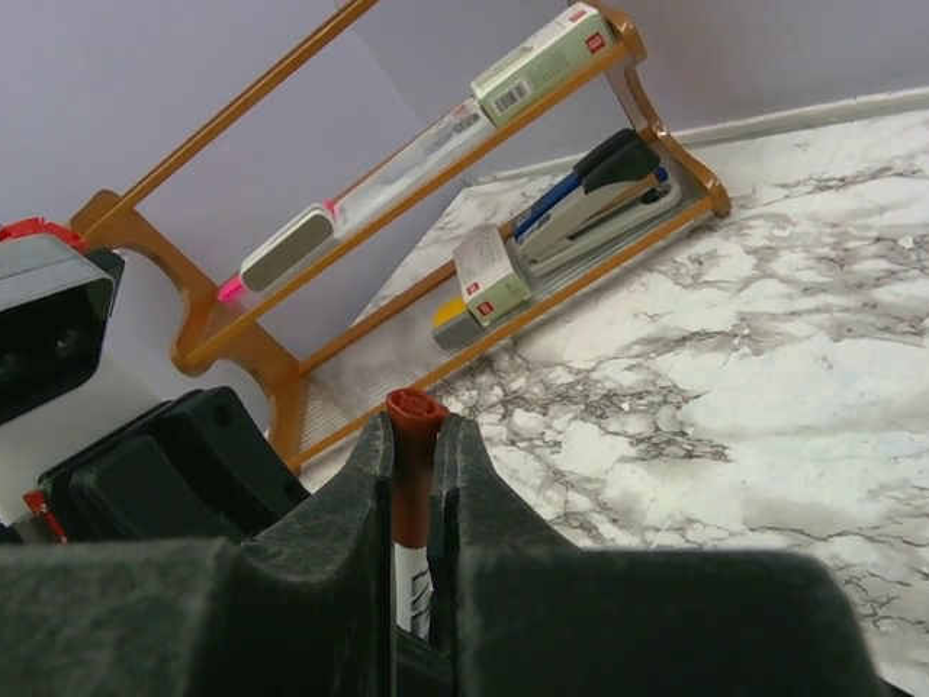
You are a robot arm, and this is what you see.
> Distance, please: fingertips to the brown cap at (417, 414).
roughly 1.4 centimetres
